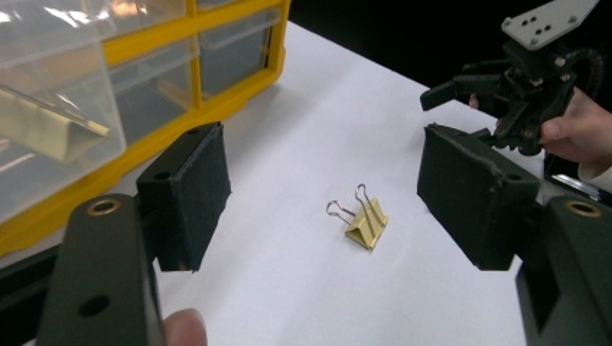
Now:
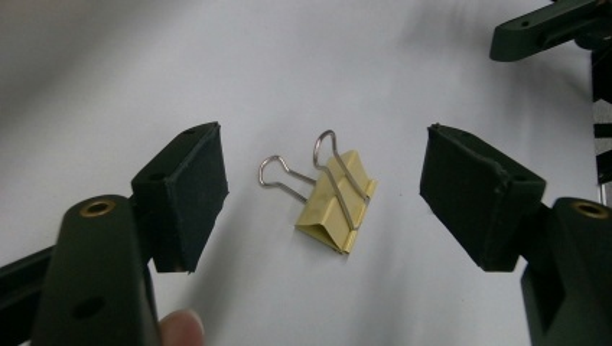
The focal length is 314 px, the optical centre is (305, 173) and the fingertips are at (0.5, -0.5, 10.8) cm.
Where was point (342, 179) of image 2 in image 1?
[369, 209]
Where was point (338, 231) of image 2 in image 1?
[367, 235]
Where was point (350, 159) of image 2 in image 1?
[373, 201]
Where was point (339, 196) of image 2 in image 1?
[368, 217]
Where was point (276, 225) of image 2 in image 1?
[335, 233]
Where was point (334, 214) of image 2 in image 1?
[364, 225]
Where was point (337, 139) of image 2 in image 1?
[366, 189]
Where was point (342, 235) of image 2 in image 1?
[369, 238]
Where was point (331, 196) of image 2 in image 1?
[363, 216]
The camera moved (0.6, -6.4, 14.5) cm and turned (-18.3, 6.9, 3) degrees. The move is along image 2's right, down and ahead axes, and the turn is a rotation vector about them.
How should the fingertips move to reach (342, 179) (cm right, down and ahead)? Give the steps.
In image 1: (369, 209)
Lens distortion: small
Corrected for the turn = (369, 209) rotated by (18.3, -6.9, -3) degrees = (330, 105)
Parallax in y = 105 - 179 = -74 px
Pixels from centre = 105 - 173 = -68 px
Depth = (focal length * move down - pixels from centre * move ahead) / parallax = (314 * (-6.4) - (-68) * 14.5) / (-74) = (-2009.6 - (-986)) / (-74) = -1023.6 / (-74) = 13.8 cm
Right of the camera = (x - centre x) * depth / focal length = (342 - 305) * 13.8 / 314 = 1.6 cm
Down from the camera = (y - centre y) * depth / focal length = (179 - 173) * 13.8 / 314 = 0.3 cm
Offset = (right, down, depth) - fingertips = (1.6, 0.3, 13.8) - (0.5, -0.5, 10.8) = (1.1, 0.8, 3.0) cm
Between the fingers? no
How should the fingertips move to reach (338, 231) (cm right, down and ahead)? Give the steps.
In image 1: (367, 235)
Lens distortion: small
Corrected for the turn = (367, 235) rotated by (18.3, -6.9, -3) degrees = (328, 131)
Parallax in y = 131 - 231 = -100 px
Pixels from centre = 131 - 173 = -42 px
Depth = (focal length * move down - pixels from centre * move ahead) / parallax = (314 * (-6.4) - (-42) * 14.5) / (-100) = (-2009.6 - (-609)) / (-100) = -1400.6 / (-100) = 14.0 cm
Right of the camera = (x - centre x) * depth / focal length = (338 - 305) * 14.0 / 314 = 1.5 cm
Down from the camera = (y - centre y) * depth / focal length = (231 - 173) * 14.0 / 314 = 2.6 cm
Offset = (right, down, depth) - fingertips = (1.5, 2.6, 14.0) - (0.5, -0.5, 10.8) = (1.0, 3.1, 3.2) cm
Between the fingers? no
